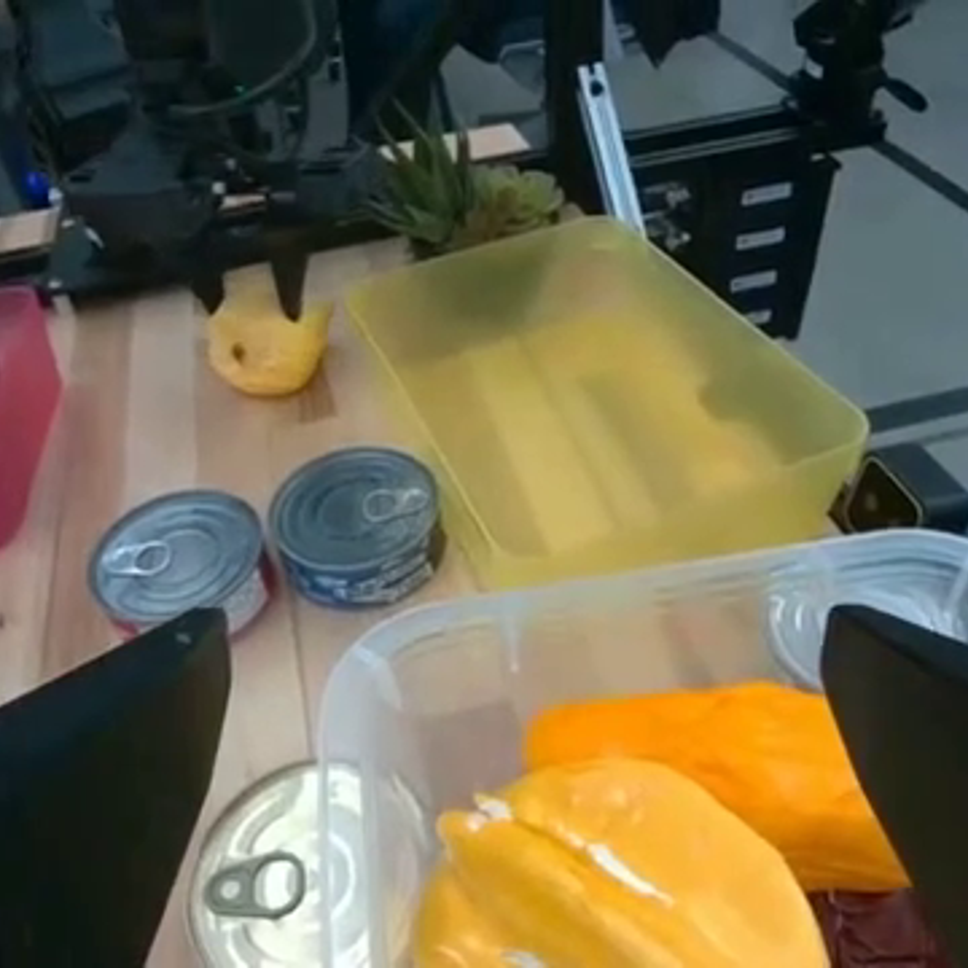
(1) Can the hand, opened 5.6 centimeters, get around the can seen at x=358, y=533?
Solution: nope
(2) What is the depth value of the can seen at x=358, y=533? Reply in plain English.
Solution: The range from the camera to the can seen at x=358, y=533 is 424 millimeters.
